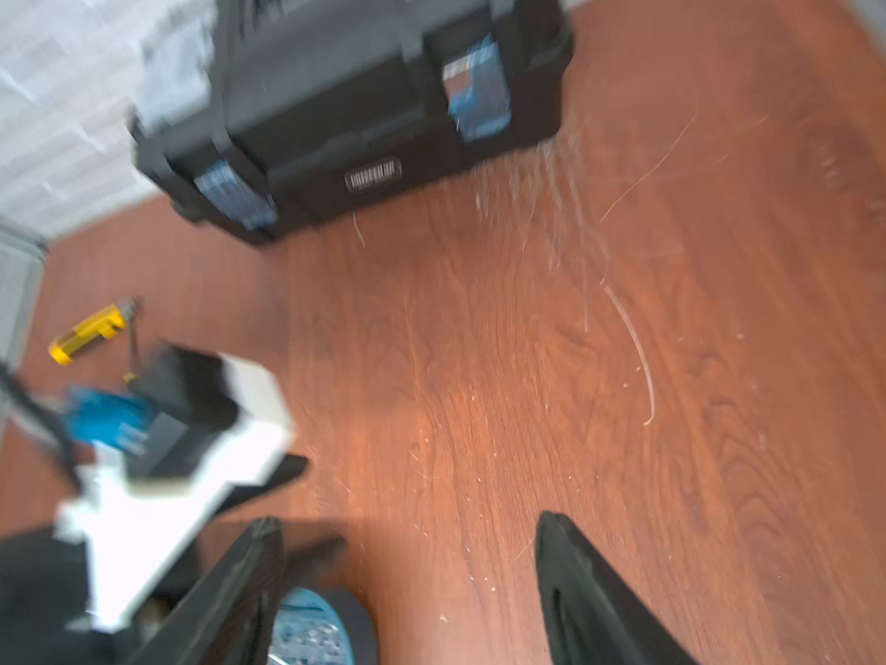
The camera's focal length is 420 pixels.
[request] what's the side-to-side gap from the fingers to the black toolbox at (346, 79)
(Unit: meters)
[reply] Something like 0.06 meters to the left.
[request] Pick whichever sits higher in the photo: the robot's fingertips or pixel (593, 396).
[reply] Pixel (593, 396) is higher in the photo.
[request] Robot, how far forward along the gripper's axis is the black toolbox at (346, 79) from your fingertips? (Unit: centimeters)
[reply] 30 centimeters from the fingertips.
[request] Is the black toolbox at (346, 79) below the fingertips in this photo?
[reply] No.
